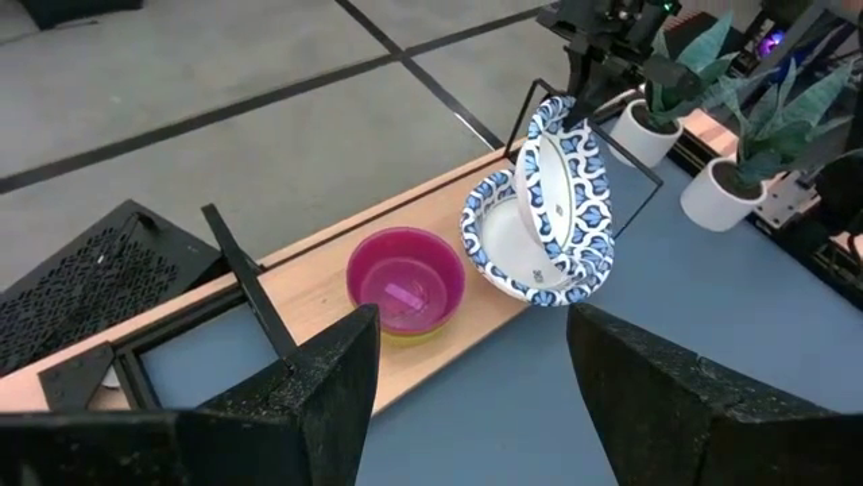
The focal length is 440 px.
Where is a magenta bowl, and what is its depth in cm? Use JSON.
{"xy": [405, 281], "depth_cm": 46.7}
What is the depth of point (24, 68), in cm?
166.7
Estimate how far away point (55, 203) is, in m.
1.391
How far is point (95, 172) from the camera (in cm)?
147.7
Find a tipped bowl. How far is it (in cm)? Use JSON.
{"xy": [561, 182], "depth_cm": 51.6}
